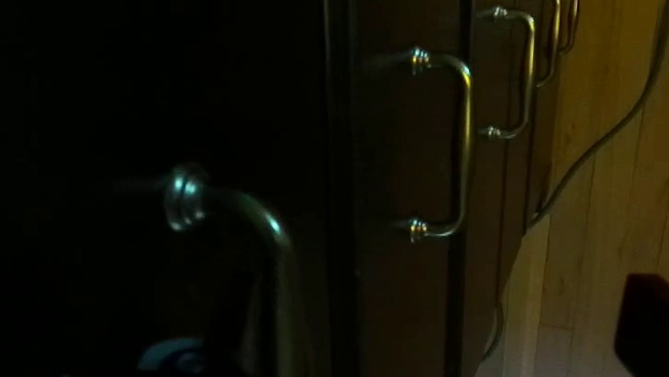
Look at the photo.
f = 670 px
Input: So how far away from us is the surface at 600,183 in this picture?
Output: About 4.0ft.
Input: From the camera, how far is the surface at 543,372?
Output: It's 4.6ft away.
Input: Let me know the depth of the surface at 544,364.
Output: 4.5ft or so.
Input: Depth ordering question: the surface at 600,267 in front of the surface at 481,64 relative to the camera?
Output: no
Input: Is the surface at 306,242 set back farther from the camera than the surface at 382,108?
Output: no
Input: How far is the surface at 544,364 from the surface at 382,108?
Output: roughly 4.0ft
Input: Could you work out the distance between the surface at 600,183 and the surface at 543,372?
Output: My estimate is 1.4ft.
